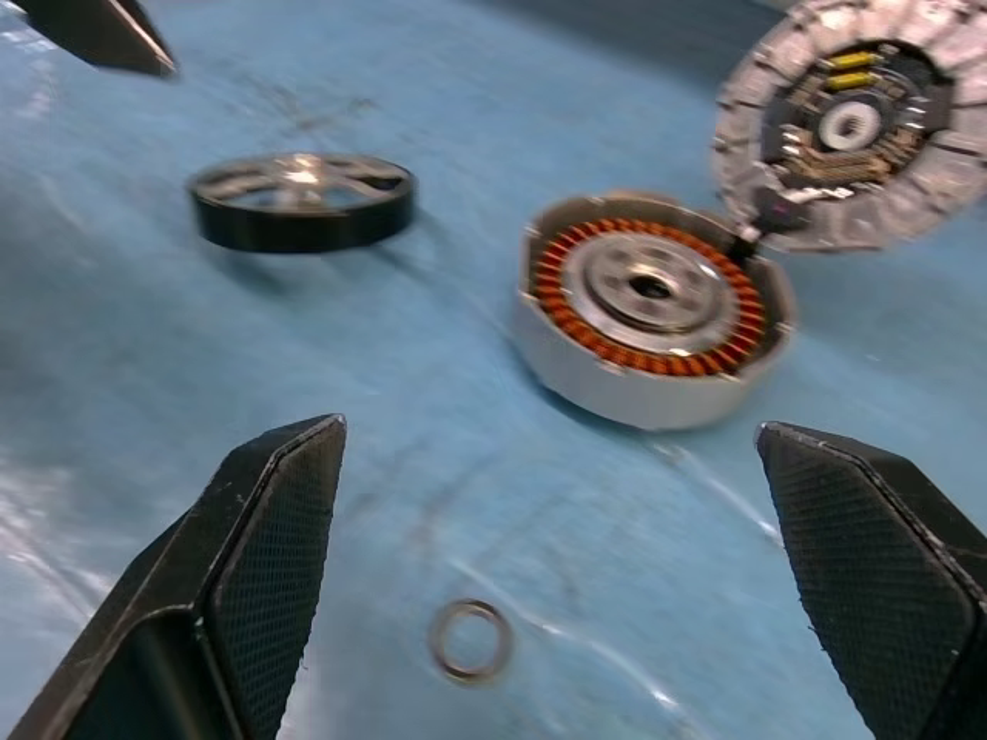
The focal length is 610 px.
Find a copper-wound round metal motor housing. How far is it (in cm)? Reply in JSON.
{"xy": [642, 324], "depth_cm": 19.0}
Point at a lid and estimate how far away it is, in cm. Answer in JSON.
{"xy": [855, 108], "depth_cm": 19.9}
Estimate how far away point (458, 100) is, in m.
0.334
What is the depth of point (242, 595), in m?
0.064
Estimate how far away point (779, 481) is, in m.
0.096
